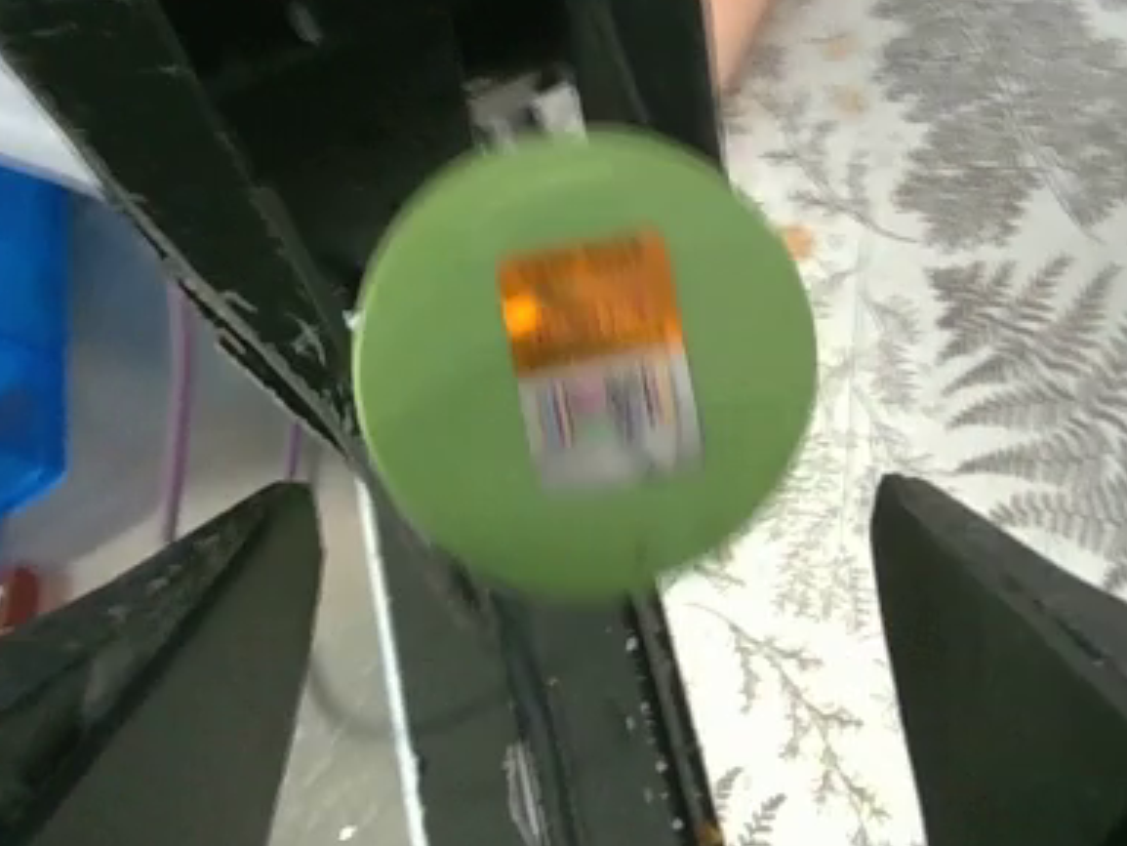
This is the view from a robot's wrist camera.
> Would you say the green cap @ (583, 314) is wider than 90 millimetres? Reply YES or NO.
NO
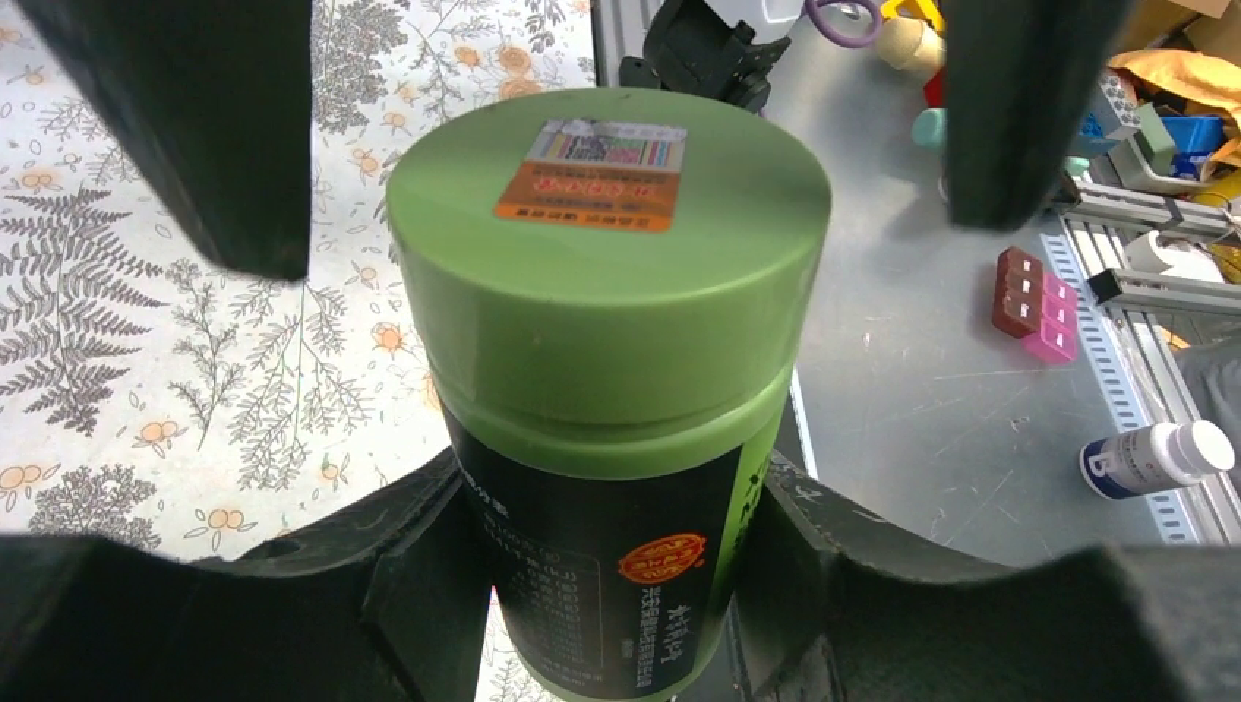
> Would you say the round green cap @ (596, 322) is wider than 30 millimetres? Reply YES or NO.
YES
